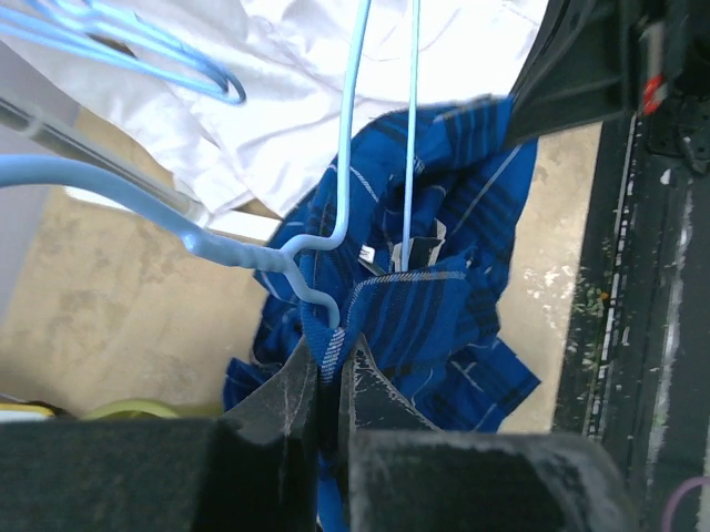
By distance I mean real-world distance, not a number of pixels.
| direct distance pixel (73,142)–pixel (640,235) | 57 cm |
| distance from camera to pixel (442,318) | 18 cm |
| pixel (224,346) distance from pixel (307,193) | 21 cm |
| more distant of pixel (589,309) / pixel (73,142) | pixel (589,309) |
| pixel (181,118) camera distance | 54 cm |
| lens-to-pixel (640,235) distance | 48 cm |
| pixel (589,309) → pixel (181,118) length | 54 cm |
